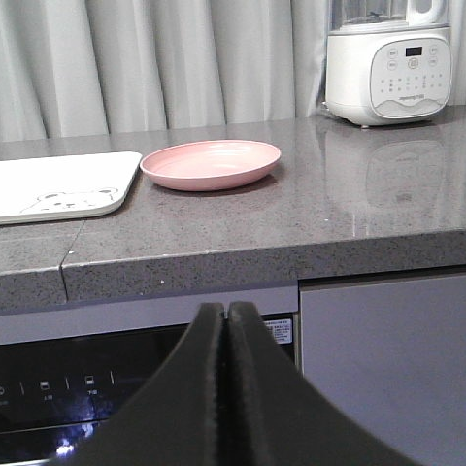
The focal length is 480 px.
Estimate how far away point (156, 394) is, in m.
0.076
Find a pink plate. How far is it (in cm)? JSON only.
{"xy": [206, 165], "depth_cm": 72.4}
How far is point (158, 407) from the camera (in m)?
0.072
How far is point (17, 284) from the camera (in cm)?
45.5
